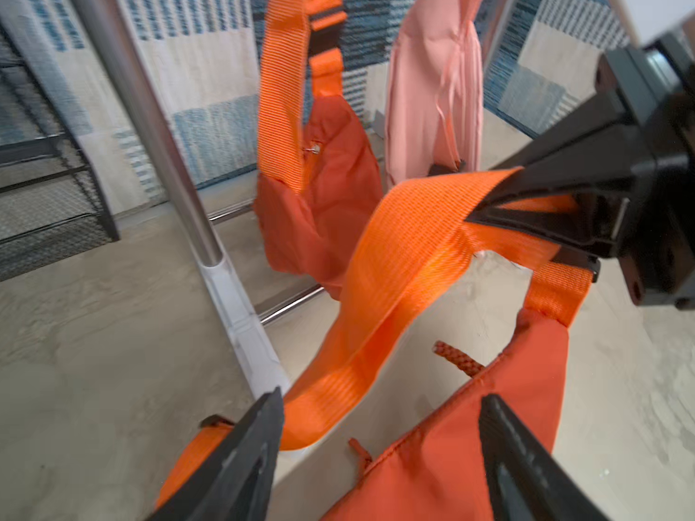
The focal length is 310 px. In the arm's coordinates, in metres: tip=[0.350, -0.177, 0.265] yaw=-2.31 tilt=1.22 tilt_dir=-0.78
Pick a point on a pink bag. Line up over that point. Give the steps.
Pink bag: pixel (434, 103)
Where the gripper would land: (353, 499)
Gap right in the image ≈ 0.075 m
Gap up in the image ≈ 0.360 m
Image right, in the arm's axes = (cos(yaw), sin(yaw)) = (cos(-2.31), sin(-2.31)) = (-0.674, -0.739)
Image up, in the arm's axes = (-sin(yaw), cos(yaw)) = (0.739, -0.674)
Move = gap right × image right + gap up × image up = 0.075 × (-0.674, -0.739) + 0.360 × (0.739, -0.674) = (0.215, -0.298) m
Goal = tip + move = (0.350, -0.177) + (0.215, -0.298) = (0.565, -0.475) m
Length of the move = √(0.215² + (-0.298)²) = 0.367 m
Lined up before the move (within 0.02 m)? 0.367 ≥ 0.02, so no
